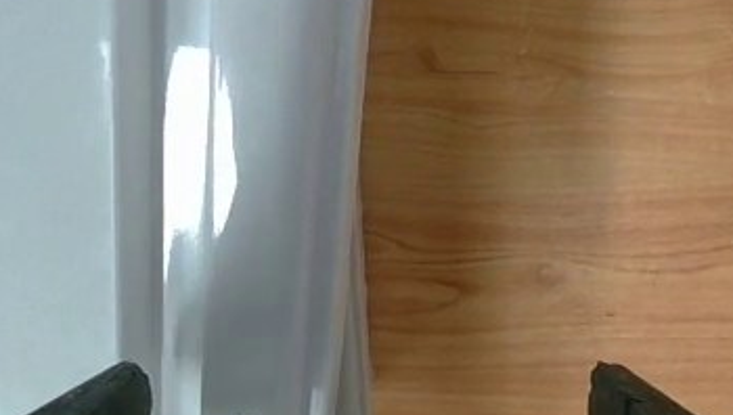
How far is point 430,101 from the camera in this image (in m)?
0.296

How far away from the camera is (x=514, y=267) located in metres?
0.307

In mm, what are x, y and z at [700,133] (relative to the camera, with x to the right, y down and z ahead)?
(106, -23, 284)

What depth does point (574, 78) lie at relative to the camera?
0.938 feet

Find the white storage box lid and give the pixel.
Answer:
(258, 187)

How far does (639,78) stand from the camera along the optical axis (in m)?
0.282

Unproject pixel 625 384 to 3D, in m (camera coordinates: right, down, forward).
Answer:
(0.038, 0.026, 0.129)

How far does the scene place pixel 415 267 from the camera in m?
0.313

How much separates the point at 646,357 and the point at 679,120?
0.273 ft

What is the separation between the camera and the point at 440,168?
0.989 ft

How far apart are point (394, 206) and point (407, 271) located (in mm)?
24

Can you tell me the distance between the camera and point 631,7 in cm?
27.7

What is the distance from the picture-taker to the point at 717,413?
309mm

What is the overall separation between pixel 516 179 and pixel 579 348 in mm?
65
